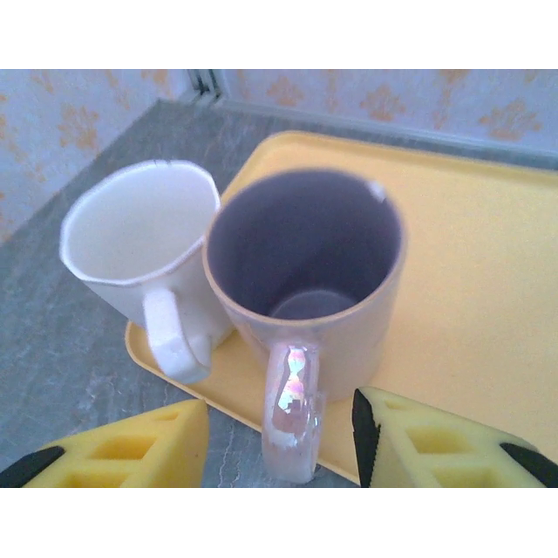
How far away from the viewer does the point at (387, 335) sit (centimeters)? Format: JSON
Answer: {"value_cm": 23.4}
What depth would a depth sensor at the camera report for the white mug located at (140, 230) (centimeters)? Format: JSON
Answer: {"value_cm": 20.0}
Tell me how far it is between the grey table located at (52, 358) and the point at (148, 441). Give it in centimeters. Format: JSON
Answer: {"value_cm": 25.4}
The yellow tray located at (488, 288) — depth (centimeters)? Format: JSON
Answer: {"value_cm": 23.9}
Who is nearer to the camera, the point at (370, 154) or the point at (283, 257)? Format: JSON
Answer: {"value": "point at (283, 257)"}
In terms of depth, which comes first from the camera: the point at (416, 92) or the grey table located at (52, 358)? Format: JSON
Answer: {"value": "grey table located at (52, 358)"}
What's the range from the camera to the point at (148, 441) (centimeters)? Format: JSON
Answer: {"value_cm": 6.9}
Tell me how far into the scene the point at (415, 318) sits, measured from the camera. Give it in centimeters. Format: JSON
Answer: {"value_cm": 23.7}
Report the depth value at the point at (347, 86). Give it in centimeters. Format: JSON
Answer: {"value_cm": 43.2}
